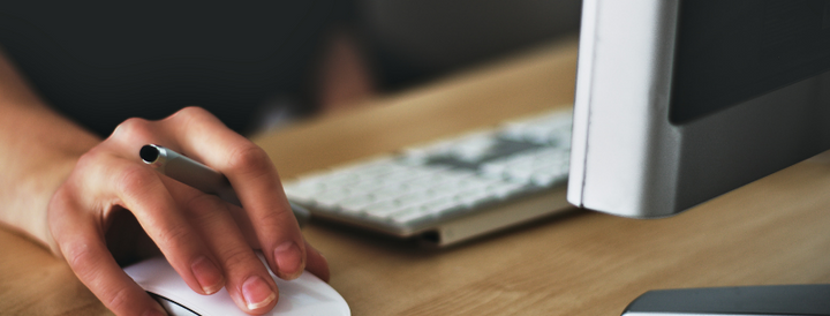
Q: Next: the white keyboard or the silver pen, which is closer to the camera?
A: The silver pen.
